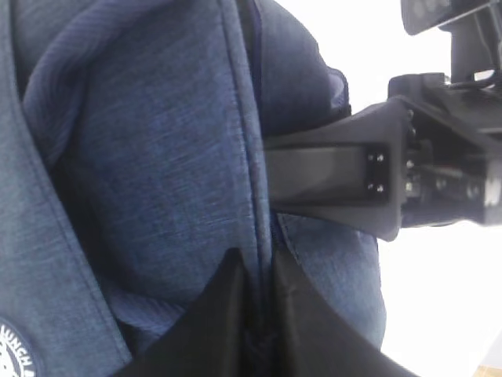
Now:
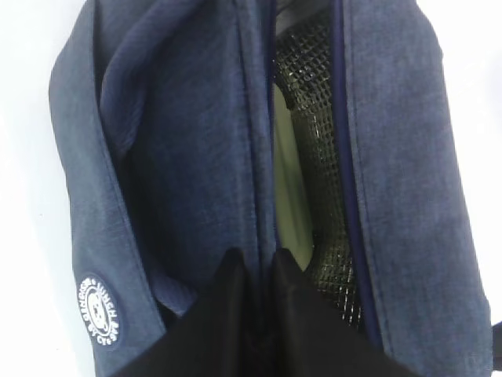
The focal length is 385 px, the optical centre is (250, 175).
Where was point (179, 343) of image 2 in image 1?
on the gripper
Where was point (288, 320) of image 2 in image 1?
on the gripper
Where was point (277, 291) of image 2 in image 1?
on the gripper
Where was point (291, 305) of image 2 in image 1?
on the gripper
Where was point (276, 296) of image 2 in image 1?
on the gripper
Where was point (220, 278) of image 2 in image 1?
on the gripper
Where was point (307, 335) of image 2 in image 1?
on the gripper
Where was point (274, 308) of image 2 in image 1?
on the gripper
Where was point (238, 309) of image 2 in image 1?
on the gripper
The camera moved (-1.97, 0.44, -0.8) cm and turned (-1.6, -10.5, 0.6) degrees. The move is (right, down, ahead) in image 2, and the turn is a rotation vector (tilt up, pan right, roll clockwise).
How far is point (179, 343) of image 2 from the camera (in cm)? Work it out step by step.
Match in image 1: it moves with the camera, so can't triangulate
Estimated depth ≈ 7.1 cm
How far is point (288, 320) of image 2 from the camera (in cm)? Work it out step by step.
Match in image 1: it moves with the camera, so can't triangulate
Estimated depth ≈ 8.1 cm
